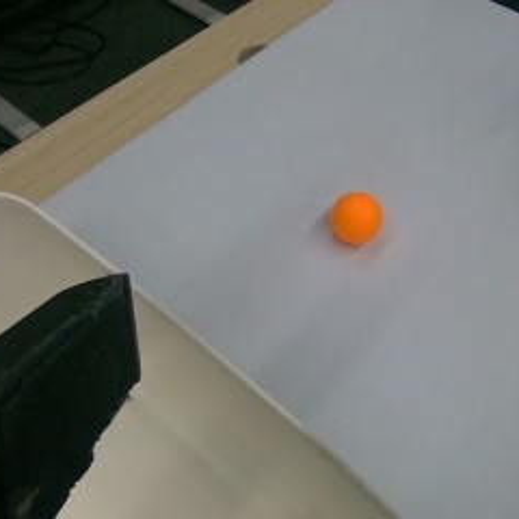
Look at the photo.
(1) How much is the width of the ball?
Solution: 0.042 m
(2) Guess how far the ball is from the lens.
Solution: 0.349 m
